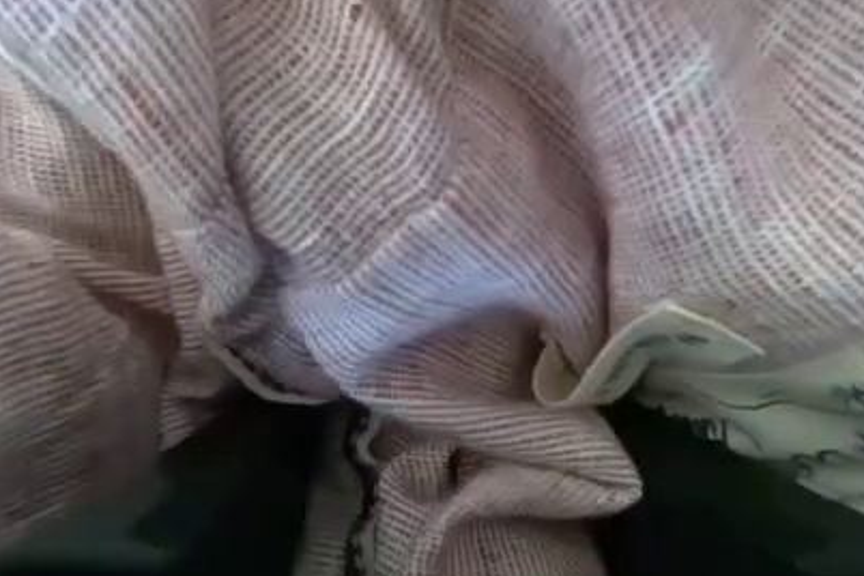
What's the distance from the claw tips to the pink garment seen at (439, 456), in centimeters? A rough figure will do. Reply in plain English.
3 centimetres in a straight line.

